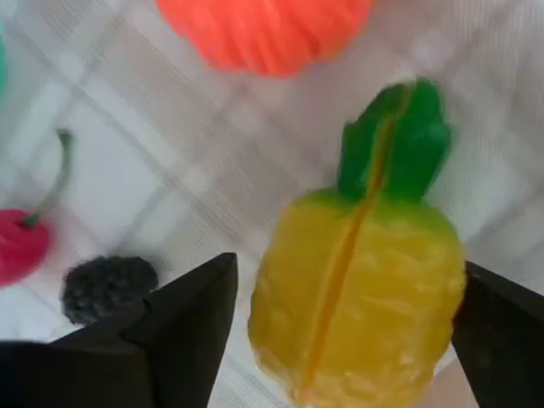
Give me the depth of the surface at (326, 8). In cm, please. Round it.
around 7 centimeters
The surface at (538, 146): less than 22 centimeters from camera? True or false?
true
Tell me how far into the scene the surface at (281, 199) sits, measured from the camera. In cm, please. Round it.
around 11 centimeters
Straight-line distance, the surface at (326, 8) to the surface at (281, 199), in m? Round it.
around 0.05 meters
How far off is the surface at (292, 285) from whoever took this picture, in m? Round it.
around 0.08 meters
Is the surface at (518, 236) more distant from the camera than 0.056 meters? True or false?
true
